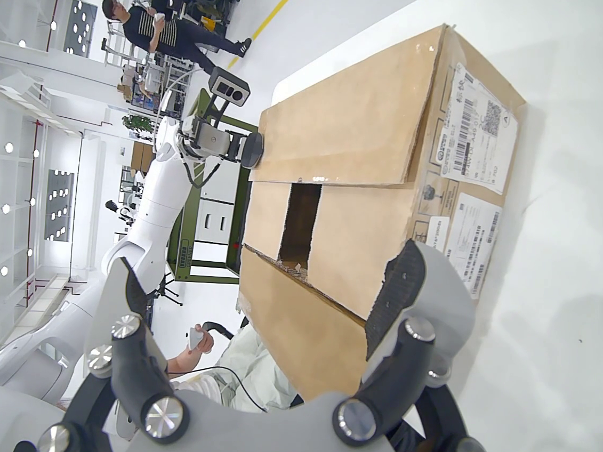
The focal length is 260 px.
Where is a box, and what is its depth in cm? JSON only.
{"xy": [399, 147], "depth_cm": 19.1}
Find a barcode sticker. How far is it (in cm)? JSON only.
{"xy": [477, 141], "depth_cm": 20.9}
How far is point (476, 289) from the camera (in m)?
0.27
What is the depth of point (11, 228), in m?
5.44
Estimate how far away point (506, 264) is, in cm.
25.3
